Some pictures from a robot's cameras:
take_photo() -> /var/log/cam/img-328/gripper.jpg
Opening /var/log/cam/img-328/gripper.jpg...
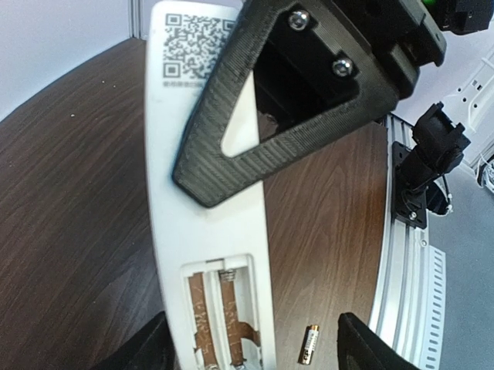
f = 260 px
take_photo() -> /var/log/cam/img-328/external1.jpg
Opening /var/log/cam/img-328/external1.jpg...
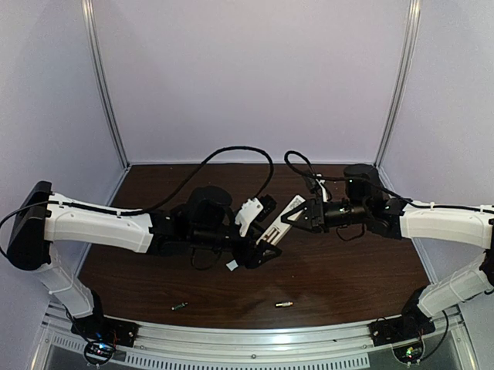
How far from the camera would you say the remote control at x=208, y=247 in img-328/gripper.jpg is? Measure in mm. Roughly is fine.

73 millimetres

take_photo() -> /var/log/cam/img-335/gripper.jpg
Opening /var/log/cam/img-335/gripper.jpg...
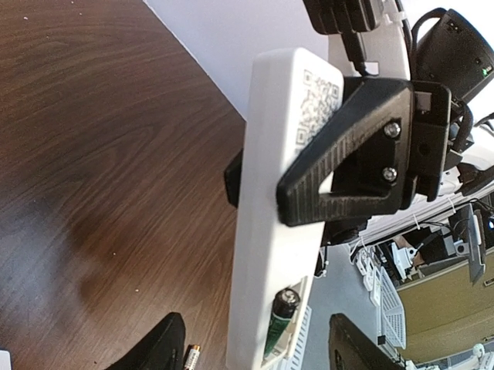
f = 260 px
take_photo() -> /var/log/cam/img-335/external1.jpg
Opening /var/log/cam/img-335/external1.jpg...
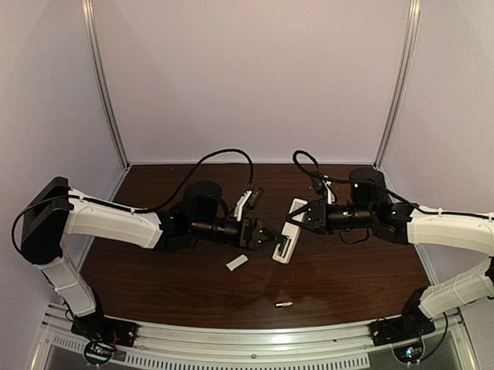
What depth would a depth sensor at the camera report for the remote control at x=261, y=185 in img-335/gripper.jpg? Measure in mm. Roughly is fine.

83 millimetres

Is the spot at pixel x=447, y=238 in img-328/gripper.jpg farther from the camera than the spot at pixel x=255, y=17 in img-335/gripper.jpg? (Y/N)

N

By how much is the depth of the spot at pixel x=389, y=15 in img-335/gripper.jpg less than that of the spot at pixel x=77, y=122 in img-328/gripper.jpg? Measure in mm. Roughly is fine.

259 millimetres

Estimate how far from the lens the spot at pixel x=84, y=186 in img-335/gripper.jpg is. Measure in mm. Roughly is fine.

227 millimetres

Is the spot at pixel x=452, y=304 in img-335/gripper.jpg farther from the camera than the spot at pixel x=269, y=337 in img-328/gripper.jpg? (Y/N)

Y

